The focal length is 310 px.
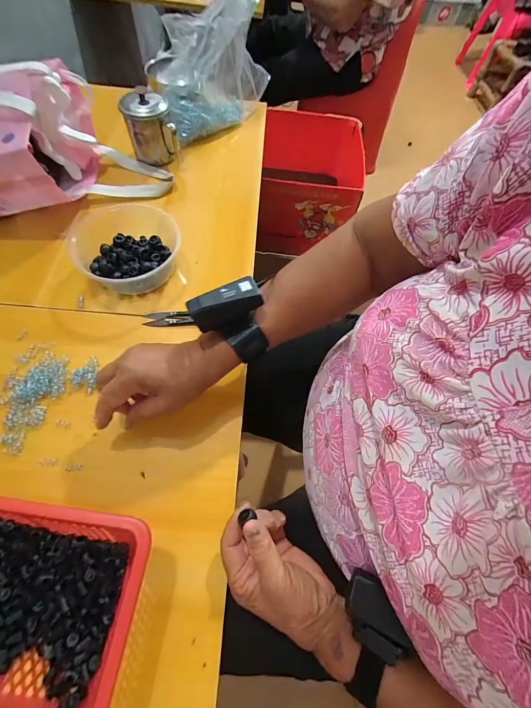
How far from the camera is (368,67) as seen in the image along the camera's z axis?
1103 millimetres

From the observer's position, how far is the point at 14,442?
1.141 ft

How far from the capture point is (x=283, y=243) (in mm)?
989

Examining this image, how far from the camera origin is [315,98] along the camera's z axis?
3.763 feet

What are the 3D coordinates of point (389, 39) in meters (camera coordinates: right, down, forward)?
(0.423, -1.071, 1.060)

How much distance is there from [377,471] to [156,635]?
10.03 inches

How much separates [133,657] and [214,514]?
130 mm

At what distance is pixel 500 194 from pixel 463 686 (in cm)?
27.6

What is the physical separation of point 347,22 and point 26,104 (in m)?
1.12

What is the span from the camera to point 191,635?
0.29 metres

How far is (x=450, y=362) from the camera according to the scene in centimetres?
19.3

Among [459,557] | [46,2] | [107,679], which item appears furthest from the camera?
[46,2]

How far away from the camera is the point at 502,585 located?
158 mm

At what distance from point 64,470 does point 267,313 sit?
0.28 metres

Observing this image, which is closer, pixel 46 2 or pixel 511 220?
pixel 511 220

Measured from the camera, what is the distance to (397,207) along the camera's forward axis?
10.30 inches

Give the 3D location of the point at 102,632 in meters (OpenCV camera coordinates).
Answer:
(-0.142, 0.241, 0.270)

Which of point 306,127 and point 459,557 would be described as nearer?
point 459,557

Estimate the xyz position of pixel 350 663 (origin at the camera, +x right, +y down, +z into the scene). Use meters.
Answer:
(0.069, 0.250, 0.252)

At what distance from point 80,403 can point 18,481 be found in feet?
0.32

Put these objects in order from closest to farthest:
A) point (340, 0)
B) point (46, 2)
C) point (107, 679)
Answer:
point (107, 679)
point (46, 2)
point (340, 0)

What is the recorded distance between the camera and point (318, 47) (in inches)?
43.20

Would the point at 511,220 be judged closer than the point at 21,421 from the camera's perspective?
Yes
